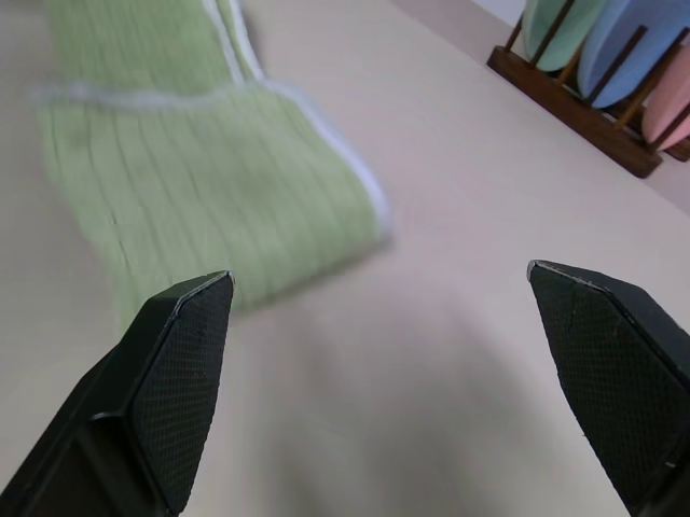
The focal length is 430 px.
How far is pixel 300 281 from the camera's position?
18.2 cm

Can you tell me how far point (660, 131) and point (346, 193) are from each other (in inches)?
11.98

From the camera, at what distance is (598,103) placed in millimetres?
385

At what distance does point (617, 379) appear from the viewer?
0.07 meters

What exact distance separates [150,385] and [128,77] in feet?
0.83

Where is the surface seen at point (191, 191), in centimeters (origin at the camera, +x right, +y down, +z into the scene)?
(-6.9, -3.1, 19.8)

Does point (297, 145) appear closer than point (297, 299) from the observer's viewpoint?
No

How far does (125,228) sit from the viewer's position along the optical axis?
0.18 meters

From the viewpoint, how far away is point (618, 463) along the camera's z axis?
7.0 centimetres

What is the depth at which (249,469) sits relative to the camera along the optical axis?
12.7 centimetres

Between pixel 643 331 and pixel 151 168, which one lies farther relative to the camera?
pixel 151 168

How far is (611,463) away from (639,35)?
398 millimetres

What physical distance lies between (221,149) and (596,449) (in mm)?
209

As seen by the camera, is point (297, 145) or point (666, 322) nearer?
point (666, 322)

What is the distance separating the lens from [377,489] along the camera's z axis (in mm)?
133

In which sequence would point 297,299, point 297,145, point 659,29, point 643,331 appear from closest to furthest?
point 643,331 → point 297,299 → point 297,145 → point 659,29

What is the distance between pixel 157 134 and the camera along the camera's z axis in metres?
0.23

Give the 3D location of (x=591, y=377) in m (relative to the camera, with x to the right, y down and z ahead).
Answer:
(0.047, 0.022, 0.078)

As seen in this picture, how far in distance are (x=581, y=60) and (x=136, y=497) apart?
467 mm

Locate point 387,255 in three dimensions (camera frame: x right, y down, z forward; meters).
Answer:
(0.023, -0.001, 0.207)

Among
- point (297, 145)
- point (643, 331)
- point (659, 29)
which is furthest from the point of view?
point (659, 29)

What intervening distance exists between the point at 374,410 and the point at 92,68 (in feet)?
0.83

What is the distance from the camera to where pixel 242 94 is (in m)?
0.28
